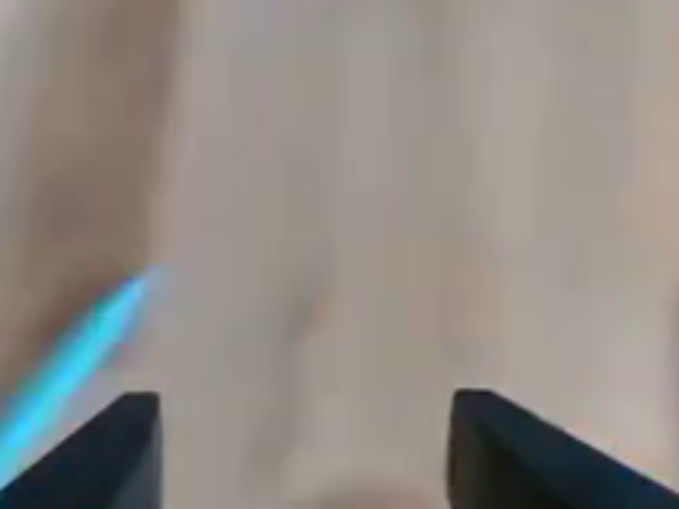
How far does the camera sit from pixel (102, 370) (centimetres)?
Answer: Its depth is about 23.6 cm.
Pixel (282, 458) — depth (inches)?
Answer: I'd say 9.7 in.
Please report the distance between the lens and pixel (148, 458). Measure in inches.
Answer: Roughly 3.4 in from the viewpoint.
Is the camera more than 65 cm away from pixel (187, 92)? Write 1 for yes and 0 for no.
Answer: 0
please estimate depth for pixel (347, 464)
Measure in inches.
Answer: 9.9 in from the camera.
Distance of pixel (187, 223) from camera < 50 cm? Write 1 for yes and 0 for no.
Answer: 1
